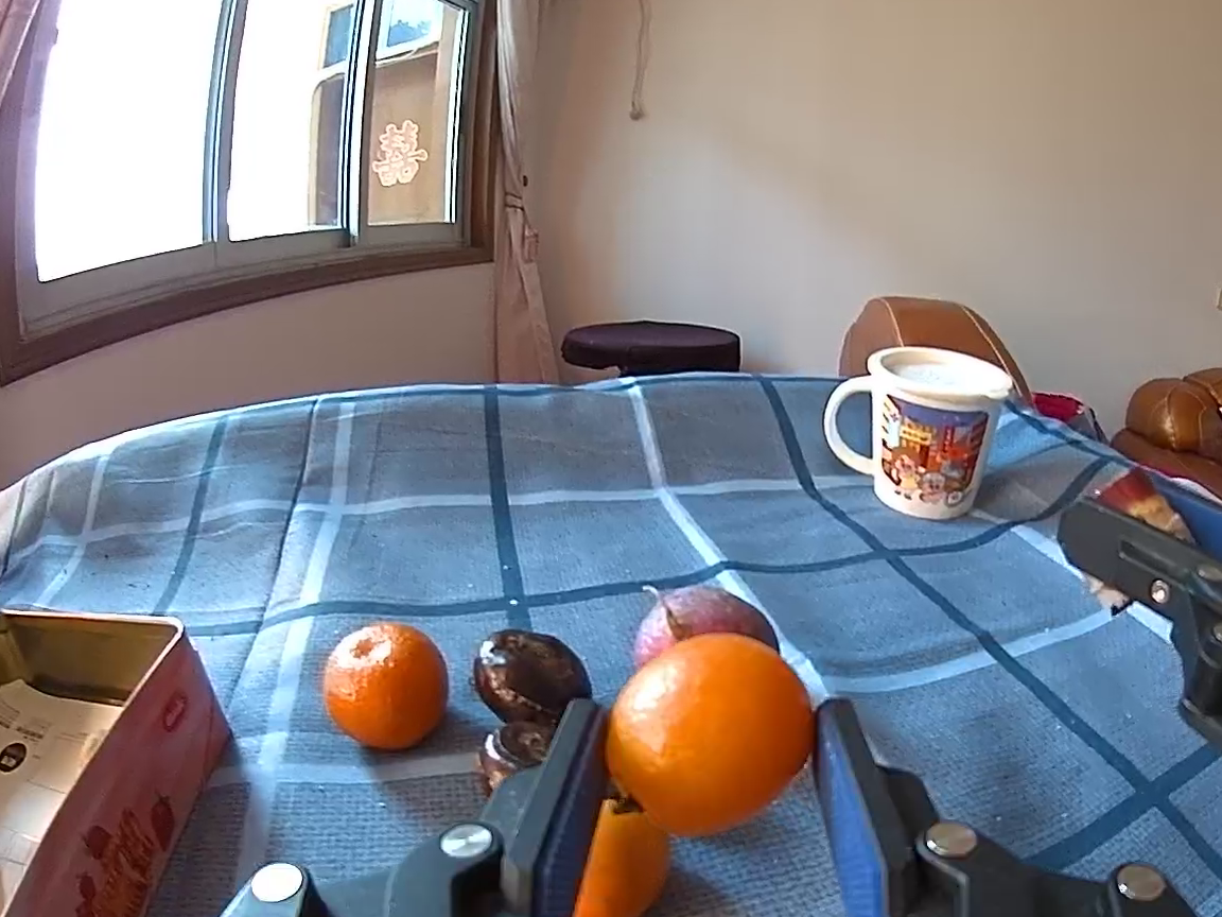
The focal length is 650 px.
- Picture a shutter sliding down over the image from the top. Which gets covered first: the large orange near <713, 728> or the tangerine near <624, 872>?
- The large orange.
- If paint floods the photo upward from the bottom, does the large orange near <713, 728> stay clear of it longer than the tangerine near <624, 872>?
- Yes.
